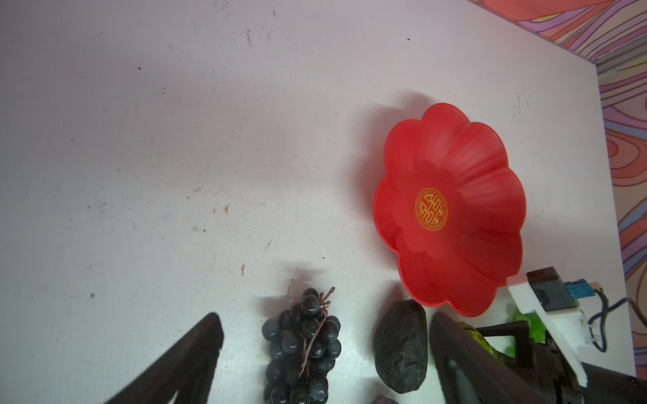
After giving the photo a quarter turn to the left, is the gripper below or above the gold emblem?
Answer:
below
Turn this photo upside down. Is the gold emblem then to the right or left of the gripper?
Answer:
left
